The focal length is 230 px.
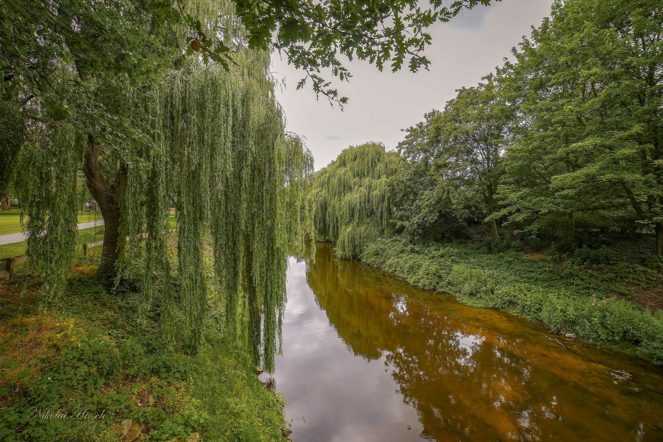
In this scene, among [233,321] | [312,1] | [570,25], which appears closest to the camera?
[312,1]

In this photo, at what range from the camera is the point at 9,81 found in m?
3.21

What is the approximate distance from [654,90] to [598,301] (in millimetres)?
6604

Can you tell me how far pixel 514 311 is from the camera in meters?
8.73

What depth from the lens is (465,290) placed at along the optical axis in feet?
34.1

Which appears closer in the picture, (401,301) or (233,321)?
(233,321)

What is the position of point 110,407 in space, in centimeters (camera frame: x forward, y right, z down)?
(283, -266, 225)

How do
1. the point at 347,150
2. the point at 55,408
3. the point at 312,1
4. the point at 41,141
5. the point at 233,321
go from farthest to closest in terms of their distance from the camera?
the point at 347,150
the point at 233,321
the point at 41,141
the point at 55,408
the point at 312,1

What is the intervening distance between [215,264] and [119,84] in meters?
3.09

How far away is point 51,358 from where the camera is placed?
3.07m

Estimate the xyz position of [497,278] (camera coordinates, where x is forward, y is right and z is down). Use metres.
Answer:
(10.16, 7.17, 2.47)

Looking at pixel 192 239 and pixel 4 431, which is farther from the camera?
pixel 192 239

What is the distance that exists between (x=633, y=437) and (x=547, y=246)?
9249mm

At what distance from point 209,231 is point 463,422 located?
244 inches

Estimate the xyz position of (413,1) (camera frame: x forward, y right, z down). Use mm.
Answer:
(1937, 676, -1809)

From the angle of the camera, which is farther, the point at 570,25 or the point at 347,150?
the point at 347,150

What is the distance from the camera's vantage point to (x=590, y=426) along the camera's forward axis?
4.41 meters

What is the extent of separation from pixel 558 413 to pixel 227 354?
22.9 feet

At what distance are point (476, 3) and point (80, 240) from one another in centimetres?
631

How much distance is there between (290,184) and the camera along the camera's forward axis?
495cm

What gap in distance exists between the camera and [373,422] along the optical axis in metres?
4.75

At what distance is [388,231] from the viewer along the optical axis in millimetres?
16547

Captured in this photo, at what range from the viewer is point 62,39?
2.48 m
